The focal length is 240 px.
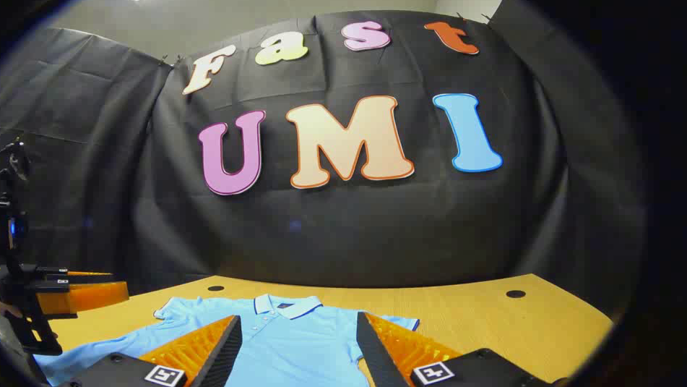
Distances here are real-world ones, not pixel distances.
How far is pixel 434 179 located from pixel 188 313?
737 millimetres

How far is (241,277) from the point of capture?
0.694 metres

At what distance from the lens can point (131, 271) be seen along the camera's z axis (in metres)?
0.608

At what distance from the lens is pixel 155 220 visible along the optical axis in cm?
69.5

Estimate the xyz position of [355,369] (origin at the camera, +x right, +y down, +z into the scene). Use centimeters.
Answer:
(3.3, 27.2, 23.3)

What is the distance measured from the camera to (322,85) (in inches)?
28.26

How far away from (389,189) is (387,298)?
0.327 m

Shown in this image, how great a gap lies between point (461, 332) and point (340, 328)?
0.772 ft

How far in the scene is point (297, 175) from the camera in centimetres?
67.9

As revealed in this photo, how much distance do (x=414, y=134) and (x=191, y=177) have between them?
0.783 meters

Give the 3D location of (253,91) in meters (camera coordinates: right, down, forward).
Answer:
(-0.311, -0.444, 0.741)

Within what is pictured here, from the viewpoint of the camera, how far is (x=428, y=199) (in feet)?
2.018

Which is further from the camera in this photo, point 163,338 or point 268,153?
point 268,153

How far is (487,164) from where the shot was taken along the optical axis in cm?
58.3

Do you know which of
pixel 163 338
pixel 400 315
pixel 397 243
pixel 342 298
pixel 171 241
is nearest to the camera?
pixel 163 338

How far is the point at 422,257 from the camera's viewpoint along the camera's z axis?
60.3cm

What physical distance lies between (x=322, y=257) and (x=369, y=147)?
1.278 feet

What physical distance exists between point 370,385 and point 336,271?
1.494 feet

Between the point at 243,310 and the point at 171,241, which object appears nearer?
the point at 243,310

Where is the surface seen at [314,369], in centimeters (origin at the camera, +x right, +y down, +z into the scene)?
(-2.6, 27.5, 23.2)

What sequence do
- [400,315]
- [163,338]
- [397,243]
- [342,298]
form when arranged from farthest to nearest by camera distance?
[397,243], [342,298], [400,315], [163,338]

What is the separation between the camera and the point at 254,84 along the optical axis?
2.448 ft
